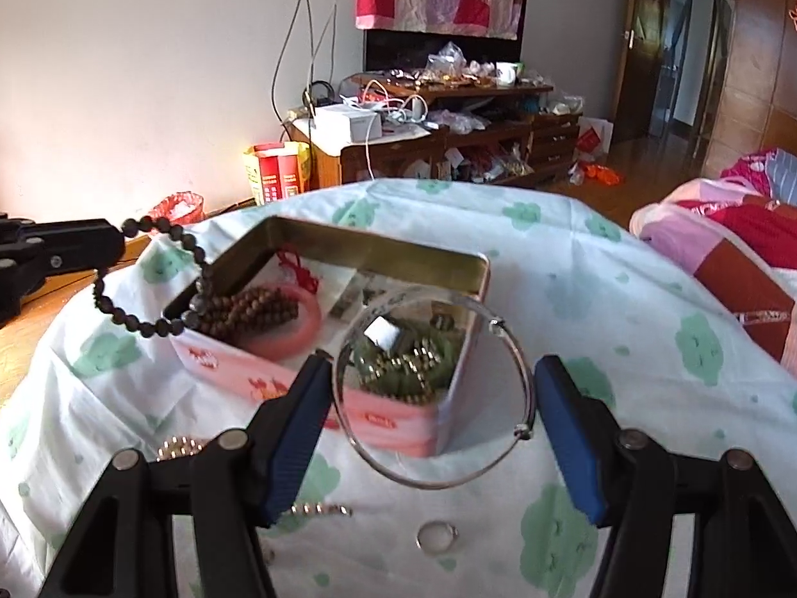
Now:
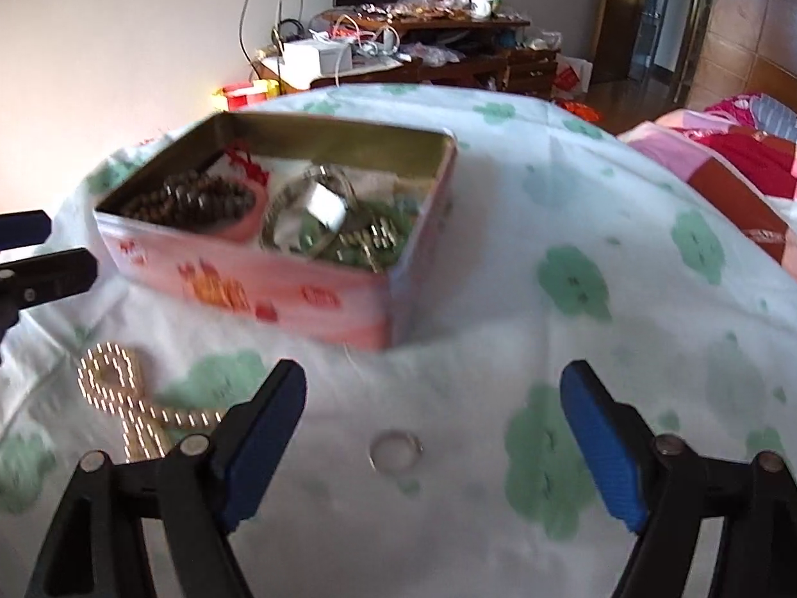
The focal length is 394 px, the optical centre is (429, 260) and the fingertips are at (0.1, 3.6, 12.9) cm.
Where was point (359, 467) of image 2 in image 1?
[409, 547]
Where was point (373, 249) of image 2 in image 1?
[418, 370]
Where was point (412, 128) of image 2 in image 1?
[450, 249]
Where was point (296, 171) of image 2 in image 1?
[344, 279]
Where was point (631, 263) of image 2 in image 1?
[637, 371]
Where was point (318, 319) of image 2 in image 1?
[376, 433]
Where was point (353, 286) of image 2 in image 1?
[408, 415]
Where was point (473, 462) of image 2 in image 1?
[497, 544]
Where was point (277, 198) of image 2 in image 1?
[328, 309]
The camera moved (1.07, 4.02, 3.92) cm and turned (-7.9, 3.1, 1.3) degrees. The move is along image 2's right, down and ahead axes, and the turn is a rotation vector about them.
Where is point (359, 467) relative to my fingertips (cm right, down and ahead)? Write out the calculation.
Same point in image 1: (409, 547)
Lens distortion: too large to triangulate
Depth ≈ 13.3 cm
Right of the camera ≈ -2.6 cm
Down from the camera ≈ 7.8 cm
From the fingertips = (right, down, depth) - fingertips = (-2.6, 7.8, 13.3) - (0.1, 3.6, 12.9) = (-2.7, 4.2, 0.4) cm
Between the fingers? no
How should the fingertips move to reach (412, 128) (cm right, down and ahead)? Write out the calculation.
Same point in image 1: (450, 249)
Lens distortion: too large to triangulate
Depth ≈ 25.4 cm
Right of the camera ≈ -1.1 cm
Down from the camera ≈ -8.9 cm
From the fingertips = (right, down, depth) - fingertips = (-1.1, -8.9, 25.4) - (0.1, 3.6, 12.9) = (-1.2, -12.5, 12.5) cm
Between the fingers? no
